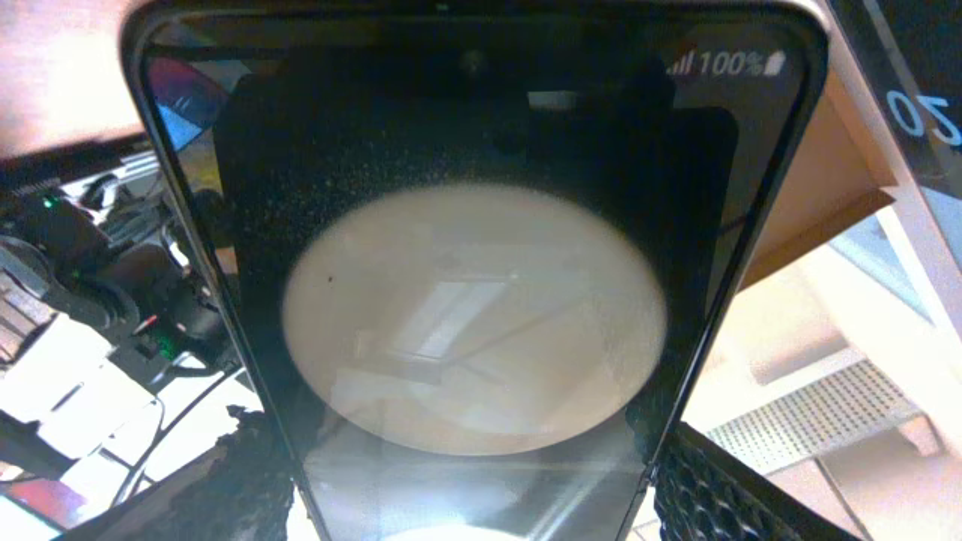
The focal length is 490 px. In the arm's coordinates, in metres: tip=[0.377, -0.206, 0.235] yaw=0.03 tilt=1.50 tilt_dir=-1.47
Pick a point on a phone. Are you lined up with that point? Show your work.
Phone: pixel (492, 167)
Going straight down, the gripper lands at: (476, 443)
Error right in the image ≈ 0.038 m
Error up in the image ≈ 0.013 m
Image right, in the arm's axes = (cos(yaw), sin(yaw)) = (cos(0.03), sin(0.03)) = (1.000, 0.030)
Image up, in the arm's axes = (-sin(yaw), cos(yaw)) = (-0.030, 1.000)
Move = error right · image right + error up · image up = 0.038 · (1.000, 0.030) + 0.013 · (-0.030, 1.000) = (0.038, 0.014) m
New position = tip + move = (0.377, -0.206) + (0.038, 0.014) = (0.415, -0.192) m
Length of the move = √(0.038² + 0.014²) = 0.040 m
Lined up (within 0.02 m)? 0.040 ≥ 0.02, so no
